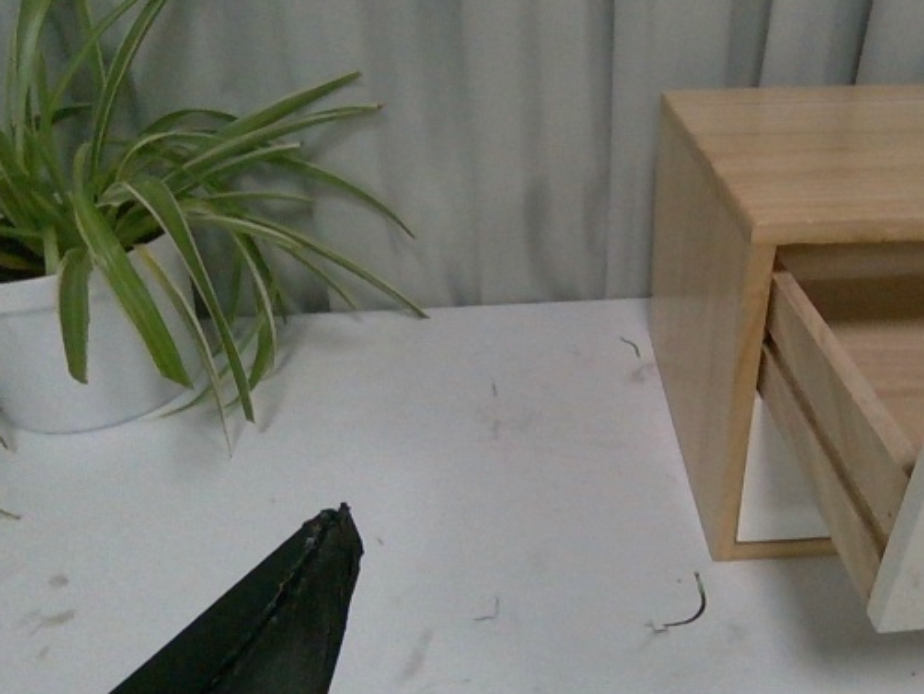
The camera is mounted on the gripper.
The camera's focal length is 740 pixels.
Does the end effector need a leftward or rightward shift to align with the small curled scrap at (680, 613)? right
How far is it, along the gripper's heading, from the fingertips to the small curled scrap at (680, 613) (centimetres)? 18.9
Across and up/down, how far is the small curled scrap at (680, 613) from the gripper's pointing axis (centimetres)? right by 5.3, down by 25.3
